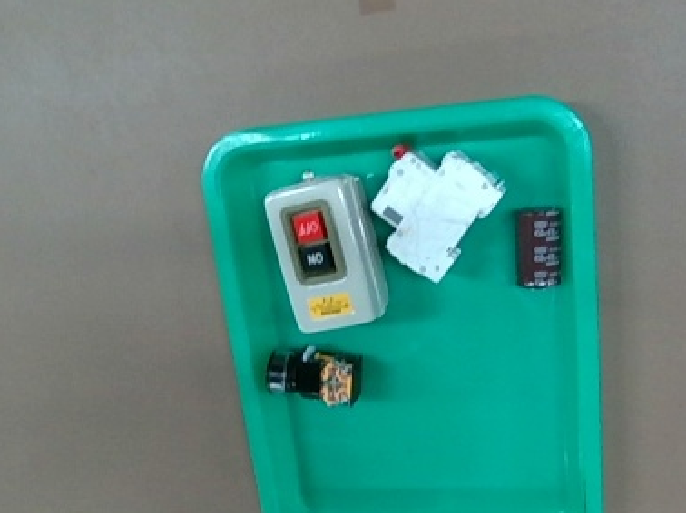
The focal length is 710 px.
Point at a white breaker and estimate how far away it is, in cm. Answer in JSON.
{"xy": [436, 212], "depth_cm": 45.4}
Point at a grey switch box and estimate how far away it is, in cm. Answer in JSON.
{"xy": [327, 254], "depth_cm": 46.0}
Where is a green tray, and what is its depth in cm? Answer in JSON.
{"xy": [421, 490], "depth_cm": 56.1}
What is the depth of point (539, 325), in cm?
50.0
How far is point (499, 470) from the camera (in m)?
0.542
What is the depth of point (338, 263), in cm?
46.2
